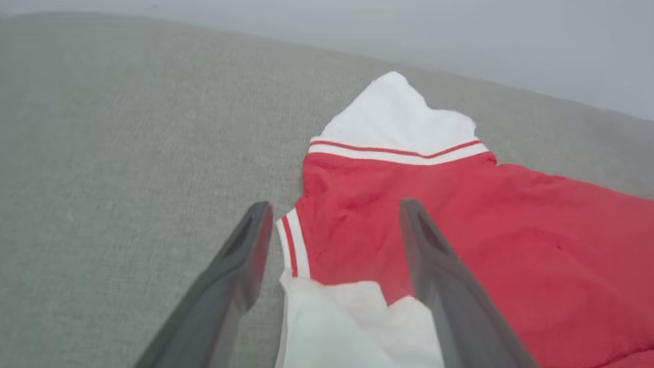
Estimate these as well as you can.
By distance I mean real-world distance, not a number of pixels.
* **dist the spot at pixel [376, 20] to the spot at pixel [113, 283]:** 49.6 centimeters
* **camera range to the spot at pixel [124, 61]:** 31.4 centimeters
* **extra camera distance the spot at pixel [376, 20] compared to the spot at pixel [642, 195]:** 19.5 centimeters
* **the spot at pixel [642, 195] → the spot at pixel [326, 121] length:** 35.3 centimeters
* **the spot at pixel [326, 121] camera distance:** 30.0 centimeters
